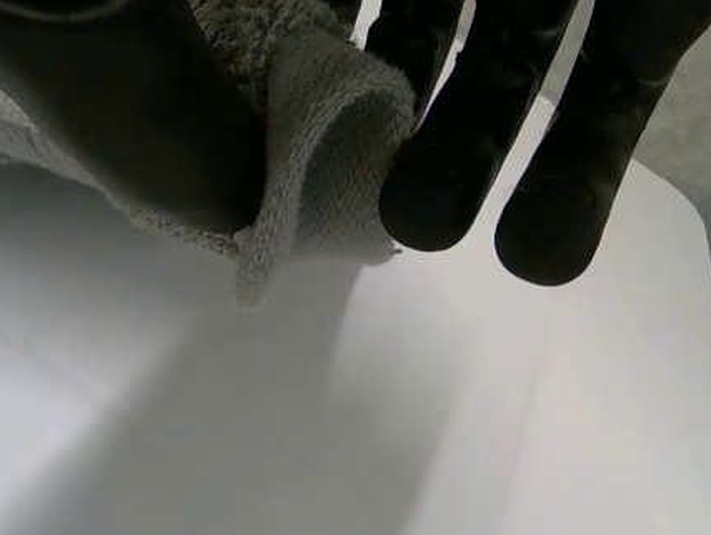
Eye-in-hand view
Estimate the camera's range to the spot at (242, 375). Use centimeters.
Approx. 22.5cm.
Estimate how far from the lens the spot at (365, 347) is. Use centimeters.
Approx. 26.5cm.
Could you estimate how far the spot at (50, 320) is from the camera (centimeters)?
Approx. 20.4cm.
